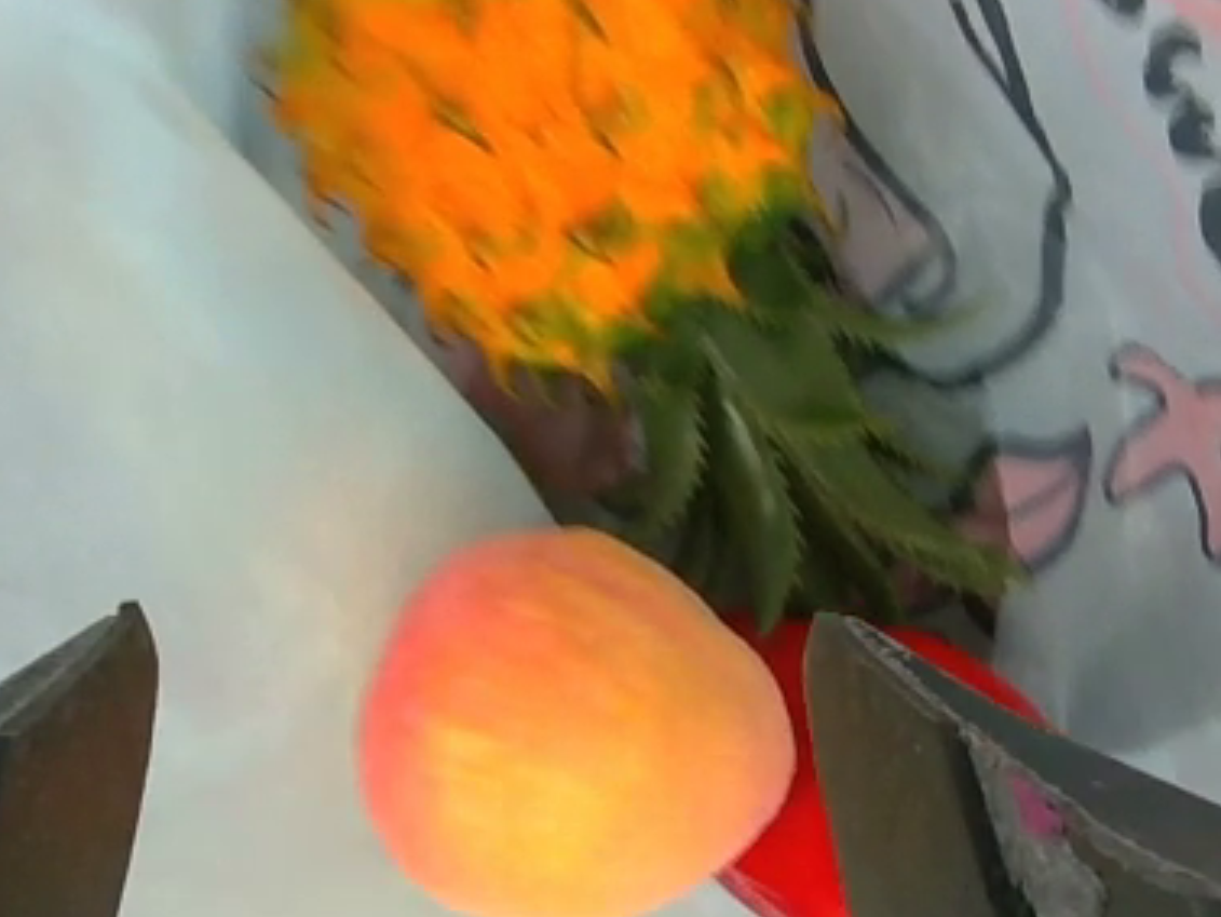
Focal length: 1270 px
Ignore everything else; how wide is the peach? 72 millimeters
